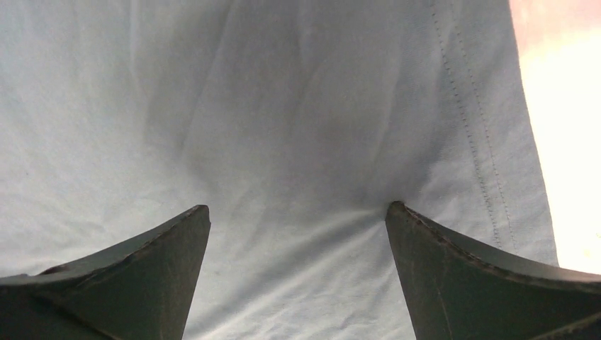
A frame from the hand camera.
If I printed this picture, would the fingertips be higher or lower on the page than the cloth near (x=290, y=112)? lower
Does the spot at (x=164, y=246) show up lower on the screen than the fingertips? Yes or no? yes
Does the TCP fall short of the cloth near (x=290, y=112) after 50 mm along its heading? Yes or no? no
